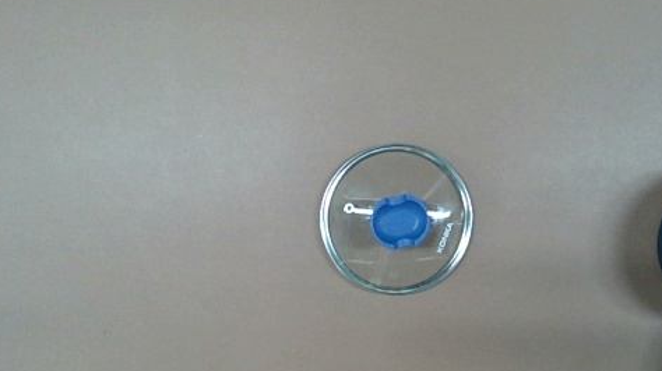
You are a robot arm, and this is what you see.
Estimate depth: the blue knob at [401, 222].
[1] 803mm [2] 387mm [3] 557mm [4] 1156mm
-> 3
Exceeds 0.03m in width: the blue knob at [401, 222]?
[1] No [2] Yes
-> 2
